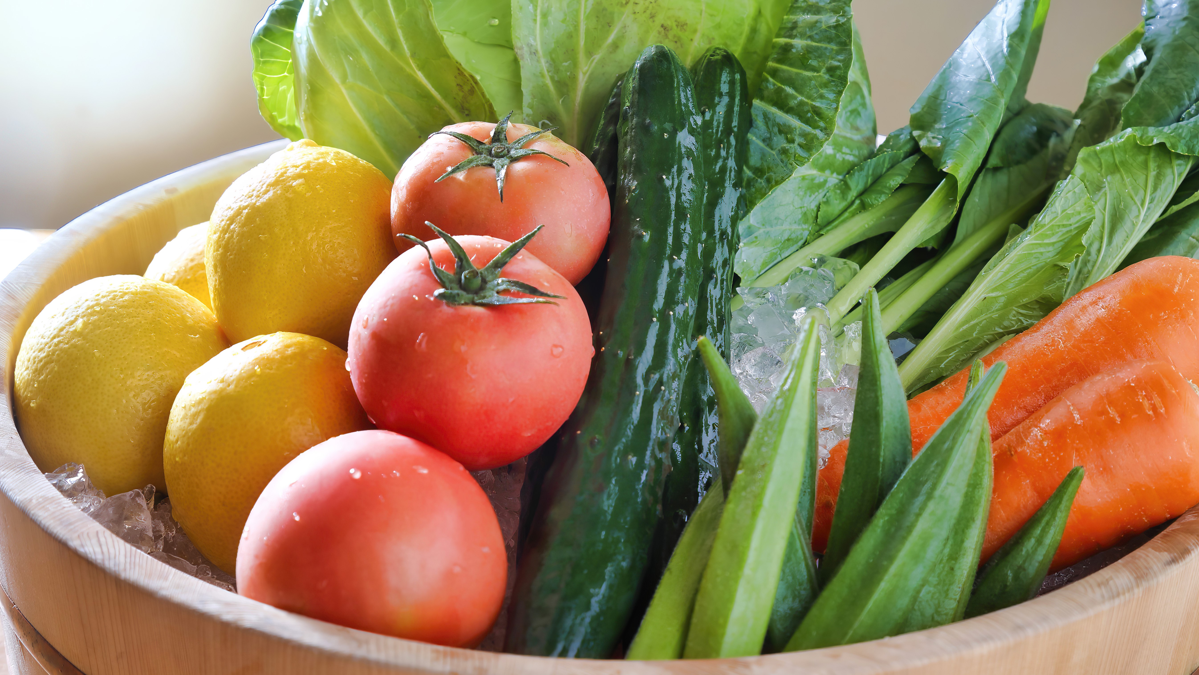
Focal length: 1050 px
The tomato at <376, 541> sits 26 cm from the camera.
The camera sees the green cucumber at <620, 386> at a depth of 32 cm.
The lemon at <249, 430> is at a depth of 31 cm.
Of the two, point <784, 17> and point <940, 550>, the one nearest the camera is point <940, 550>.
By my estimate, point <714, 92> is 41 cm from the camera.
Point <1182, 327> sits 38 cm from the camera.
